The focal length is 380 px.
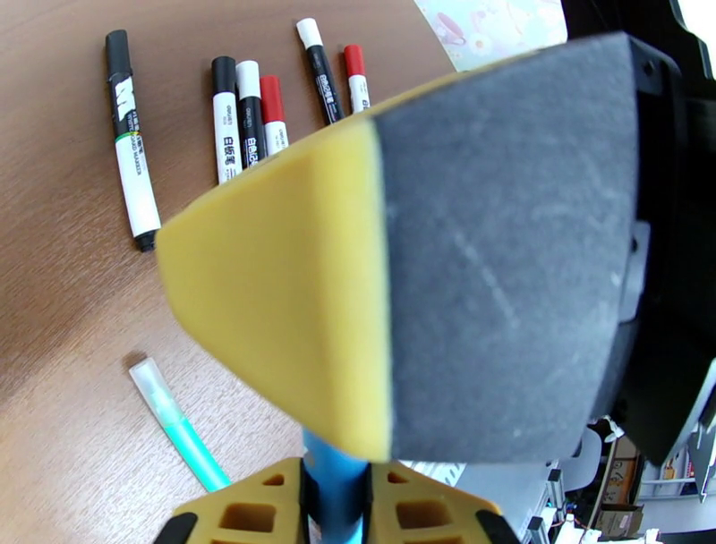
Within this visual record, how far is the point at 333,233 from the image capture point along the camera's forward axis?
0.029 metres

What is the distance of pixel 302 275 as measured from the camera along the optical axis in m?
0.032

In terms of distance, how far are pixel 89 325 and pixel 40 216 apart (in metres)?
0.064

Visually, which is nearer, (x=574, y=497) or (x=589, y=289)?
(x=589, y=289)

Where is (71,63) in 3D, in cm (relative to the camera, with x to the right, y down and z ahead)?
(-16.3, -13.4, 14.8)

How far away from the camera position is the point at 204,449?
0.604 ft

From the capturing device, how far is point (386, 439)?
1.44 inches

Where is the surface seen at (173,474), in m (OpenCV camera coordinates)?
(-0.095, 0.108, 0.178)

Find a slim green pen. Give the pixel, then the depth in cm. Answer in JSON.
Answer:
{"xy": [192, 443], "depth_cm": 17.9}

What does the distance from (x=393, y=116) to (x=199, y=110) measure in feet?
0.748

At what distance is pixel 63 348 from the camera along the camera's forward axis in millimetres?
148

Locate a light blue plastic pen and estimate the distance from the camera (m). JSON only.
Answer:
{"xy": [336, 510], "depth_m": 0.076}

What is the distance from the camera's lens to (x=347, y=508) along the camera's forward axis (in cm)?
7.7

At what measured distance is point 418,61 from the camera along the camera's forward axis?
39.4 centimetres

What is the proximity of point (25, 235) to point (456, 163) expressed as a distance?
0.203 meters

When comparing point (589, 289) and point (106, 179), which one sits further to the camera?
point (106, 179)

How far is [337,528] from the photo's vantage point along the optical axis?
0.259ft

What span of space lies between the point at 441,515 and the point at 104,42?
281mm

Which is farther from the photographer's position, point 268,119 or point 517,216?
point 268,119
